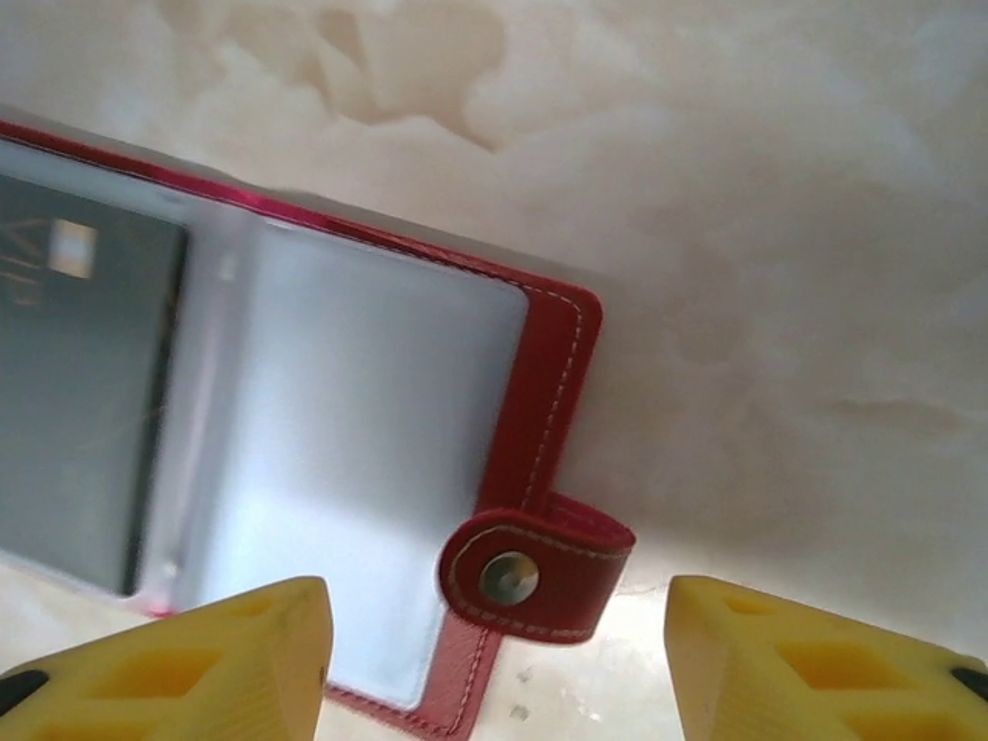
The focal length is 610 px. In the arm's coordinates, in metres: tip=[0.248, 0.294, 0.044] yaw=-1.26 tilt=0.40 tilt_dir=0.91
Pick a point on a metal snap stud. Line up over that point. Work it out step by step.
Metal snap stud: pixel (510, 579)
Where the gripper would land: (510, 581)
Gap right in the image ~ -0.001 m
Gap up in the image ~ 0.000 m
Image right, in the arm's axes = (cos(yaw), sin(yaw)) = (cos(-1.26), sin(-1.26)) = (0.306, -0.952)
Image up, in the arm's axes = (-sin(yaw), cos(yaw)) = (0.952, 0.306)
Move = gap right * image right + gap up * image up = -0.001 * (0.306, -0.952) + 0.000 * (0.952, 0.306) = (0.000, 0.001) m
New position = tip + move = (0.248, 0.294) + (0.000, 0.001) = (0.248, 0.295) m
Length of the move = sqrt(0.000**2 + 0.001**2) = 0.001 m
Lined up before the move (within 0.02 m)? 0.001 < 0.02, so yes
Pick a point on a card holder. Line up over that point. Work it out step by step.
Card holder: pixel (372, 394)
Where the gripper would land: (510, 581)
Gap right in the image ~ -0.035 m
Gap up in the image ~ 0.027 m
Image right, in the arm's axes = (cos(yaw), sin(yaw)) = (cos(-1.26), sin(-1.26)) = (0.306, -0.952)
Image up, in the arm's axes = (-sin(yaw), cos(yaw)) = (0.952, 0.306)
Move = gap right * image right + gap up * image up = -0.035 * (0.306, -0.952) + 0.027 * (0.952, 0.306) = (0.015, 0.042) m
New position = tip + move = (0.248, 0.294) + (0.015, 0.042) = (0.263, 0.336) m
Length of the move = sqrt(0.015**2 + 0.042**2) = 0.045 m
Lined up before the move (within 0.02 m)? 0.045 >= 0.02, so no
